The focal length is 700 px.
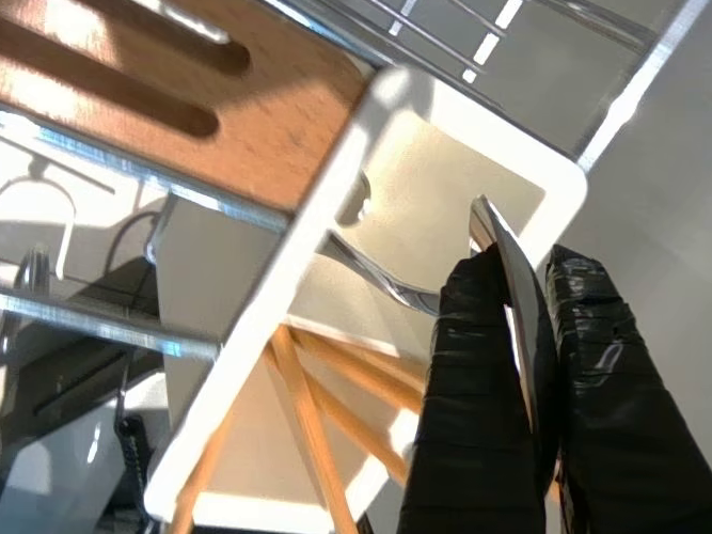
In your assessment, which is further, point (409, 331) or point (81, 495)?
point (81, 495)

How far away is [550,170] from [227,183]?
0.299ft

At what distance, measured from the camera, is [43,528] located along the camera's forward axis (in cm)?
66.3

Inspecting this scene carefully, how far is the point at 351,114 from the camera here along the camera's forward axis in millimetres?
181

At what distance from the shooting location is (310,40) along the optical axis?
6.74 inches

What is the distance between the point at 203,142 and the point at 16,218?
0.67 m

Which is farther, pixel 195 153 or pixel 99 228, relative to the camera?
pixel 99 228

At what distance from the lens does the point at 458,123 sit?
18.9cm

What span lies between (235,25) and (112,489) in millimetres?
581

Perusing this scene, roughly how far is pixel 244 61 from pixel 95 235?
26.50 inches

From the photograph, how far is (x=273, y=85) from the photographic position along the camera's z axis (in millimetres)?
175

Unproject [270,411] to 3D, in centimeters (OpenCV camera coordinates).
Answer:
(-3.0, 5.1, 25.3)

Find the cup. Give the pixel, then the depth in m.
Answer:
(463, 167), 0.208 m

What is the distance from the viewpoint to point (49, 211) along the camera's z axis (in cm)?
77.4

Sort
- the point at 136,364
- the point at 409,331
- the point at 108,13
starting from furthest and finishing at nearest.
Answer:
the point at 136,364 → the point at 409,331 → the point at 108,13

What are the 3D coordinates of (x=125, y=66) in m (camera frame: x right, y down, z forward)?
(-0.050, -0.044, 0.166)

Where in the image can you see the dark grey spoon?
(517, 289)

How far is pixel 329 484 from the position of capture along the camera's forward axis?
0.789 ft

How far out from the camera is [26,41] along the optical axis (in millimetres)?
160
